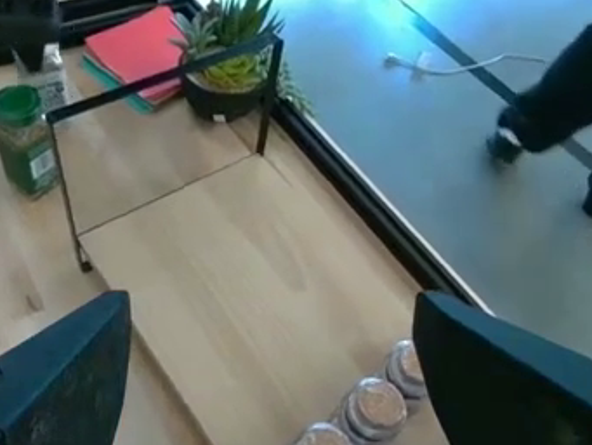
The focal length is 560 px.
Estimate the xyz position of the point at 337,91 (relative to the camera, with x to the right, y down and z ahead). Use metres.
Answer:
(0.139, -0.464, 2.018)

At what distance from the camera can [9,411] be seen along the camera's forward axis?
5.8 cm

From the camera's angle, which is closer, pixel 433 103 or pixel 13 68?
pixel 13 68

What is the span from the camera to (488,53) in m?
2.32

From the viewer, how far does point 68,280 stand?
0.48 meters

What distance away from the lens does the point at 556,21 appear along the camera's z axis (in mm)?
2547

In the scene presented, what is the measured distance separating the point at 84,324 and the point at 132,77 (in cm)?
60.3

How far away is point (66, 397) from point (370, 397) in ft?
1.03

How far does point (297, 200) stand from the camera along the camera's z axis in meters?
0.53

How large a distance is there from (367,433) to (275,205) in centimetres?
22.6

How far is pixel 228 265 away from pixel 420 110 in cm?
168.3

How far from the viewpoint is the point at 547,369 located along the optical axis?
76 mm

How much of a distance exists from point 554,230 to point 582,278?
6.63 inches

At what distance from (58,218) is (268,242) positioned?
208 millimetres

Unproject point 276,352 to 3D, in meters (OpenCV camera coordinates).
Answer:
(-0.016, 0.099, 0.434)

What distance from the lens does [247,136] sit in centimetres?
63.4

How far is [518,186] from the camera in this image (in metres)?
1.86

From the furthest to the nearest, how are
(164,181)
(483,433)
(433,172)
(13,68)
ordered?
1. (433,172)
2. (13,68)
3. (164,181)
4. (483,433)

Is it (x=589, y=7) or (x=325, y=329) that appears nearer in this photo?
(x=325, y=329)

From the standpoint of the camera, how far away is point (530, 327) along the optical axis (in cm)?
153.3

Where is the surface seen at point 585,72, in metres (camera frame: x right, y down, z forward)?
(0.722, -0.380, 1.512)

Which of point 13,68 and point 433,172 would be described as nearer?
point 13,68

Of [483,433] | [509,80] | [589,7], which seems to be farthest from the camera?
[589,7]
